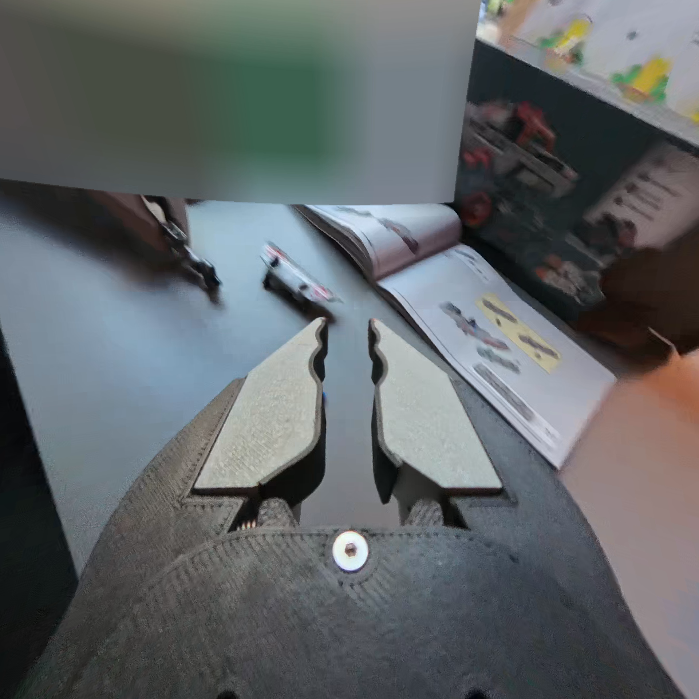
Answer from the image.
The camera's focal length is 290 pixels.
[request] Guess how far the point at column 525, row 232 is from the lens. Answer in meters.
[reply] 0.273 meters
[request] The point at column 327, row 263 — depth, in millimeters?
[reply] 264 millimeters
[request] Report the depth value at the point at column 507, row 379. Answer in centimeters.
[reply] 23.3 centimeters
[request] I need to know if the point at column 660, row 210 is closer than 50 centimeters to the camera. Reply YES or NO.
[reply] YES
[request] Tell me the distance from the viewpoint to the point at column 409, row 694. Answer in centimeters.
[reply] 3.6 centimeters
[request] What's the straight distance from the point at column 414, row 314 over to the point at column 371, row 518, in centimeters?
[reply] 15.3 centimeters
